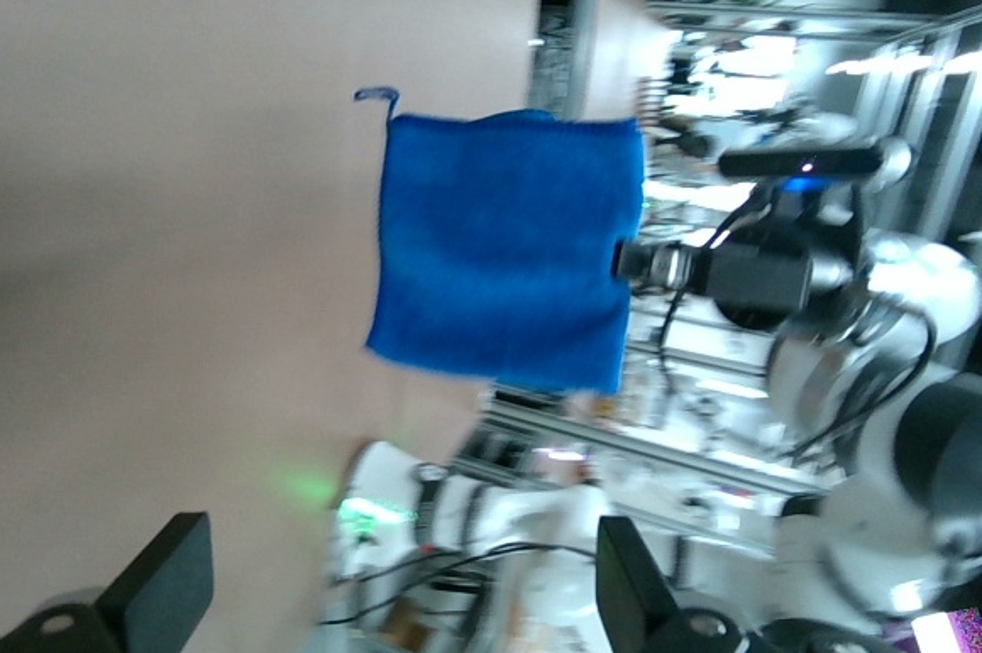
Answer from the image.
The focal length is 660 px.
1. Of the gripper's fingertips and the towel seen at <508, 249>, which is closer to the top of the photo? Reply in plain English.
The towel seen at <508, 249> is nearer the top of the photo than the gripper's fingertips.
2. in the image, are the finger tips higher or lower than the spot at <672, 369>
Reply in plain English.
The finger tips are lower in the image.
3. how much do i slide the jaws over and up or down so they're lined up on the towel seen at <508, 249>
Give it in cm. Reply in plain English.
Needs 4.9 cm right and 7.6 cm up to point at the towel seen at <508, 249>.
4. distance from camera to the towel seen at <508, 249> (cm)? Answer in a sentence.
The depth is 40.5 cm.
